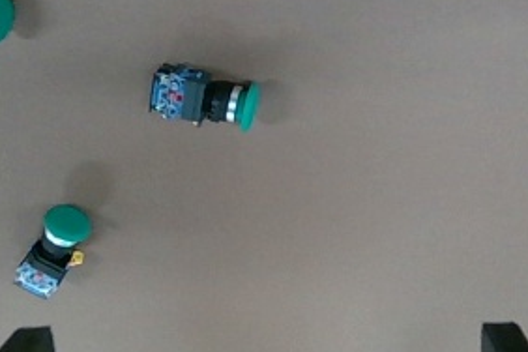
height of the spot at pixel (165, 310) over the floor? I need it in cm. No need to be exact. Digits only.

0

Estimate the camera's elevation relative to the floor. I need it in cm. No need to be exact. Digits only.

53

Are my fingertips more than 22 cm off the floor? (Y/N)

Y

